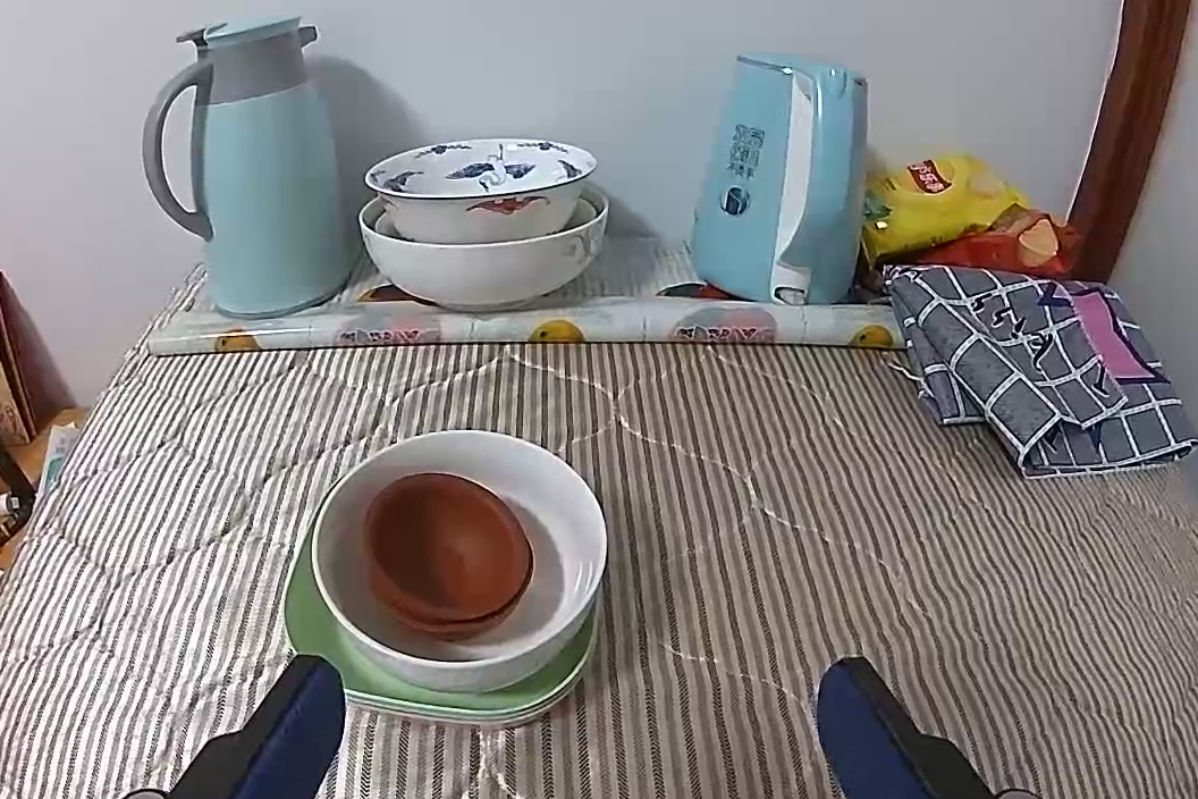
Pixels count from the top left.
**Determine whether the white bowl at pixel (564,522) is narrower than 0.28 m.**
yes

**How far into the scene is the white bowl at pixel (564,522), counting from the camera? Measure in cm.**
31.0 cm

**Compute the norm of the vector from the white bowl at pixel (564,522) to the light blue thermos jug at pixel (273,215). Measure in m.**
0.361 m

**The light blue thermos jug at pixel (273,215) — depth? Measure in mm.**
474 mm

